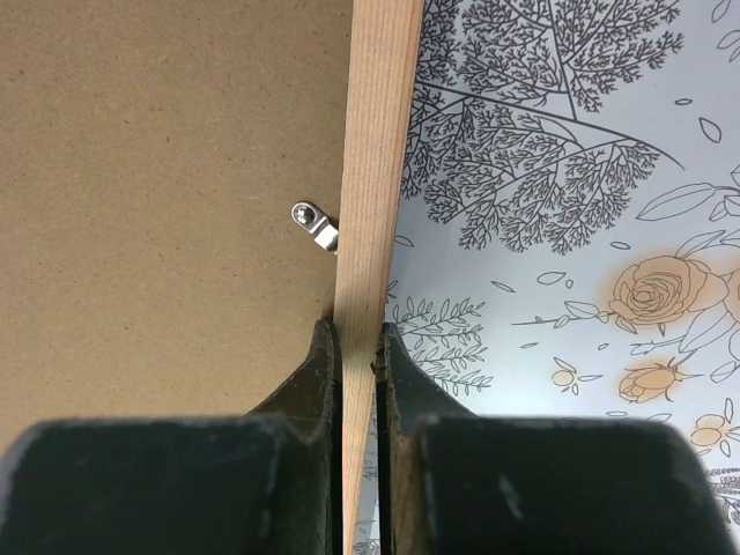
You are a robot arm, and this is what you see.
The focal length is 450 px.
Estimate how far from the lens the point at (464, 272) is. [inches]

Somewhere near 5.8 in.

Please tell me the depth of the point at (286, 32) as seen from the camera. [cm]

11.7 cm from the camera.

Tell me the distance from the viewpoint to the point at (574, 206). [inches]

Its depth is about 5.2 in.

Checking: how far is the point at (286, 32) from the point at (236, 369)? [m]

Around 0.117 m.

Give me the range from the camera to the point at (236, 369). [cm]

17.3 cm, roughly.

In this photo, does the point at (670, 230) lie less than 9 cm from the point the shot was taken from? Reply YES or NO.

NO

